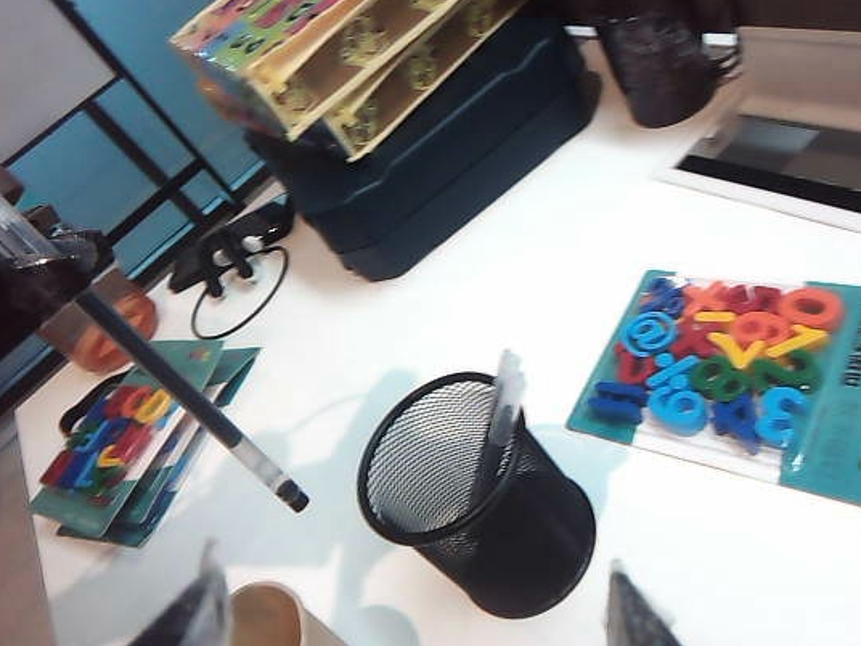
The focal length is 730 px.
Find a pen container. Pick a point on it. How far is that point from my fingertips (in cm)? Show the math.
Where the fingertips would meet: at (413, 582), depth ≈ 9.6 cm
Pen container: at (498, 521), depth ≈ 32.3 cm
Forward = object depth − fingertip depth = 32.3 − 9.6 = 22.7 cm
Right of the fingertips ≈ 1.7 cm
Down from the fingertips ≈ 6.1 cm
Total distance = √(forward² + right² + down²) = √(22.7² + 1.7² + 6.1²) = 23.6 cm
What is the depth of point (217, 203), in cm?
295.4
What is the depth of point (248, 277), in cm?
74.4
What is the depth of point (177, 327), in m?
0.778
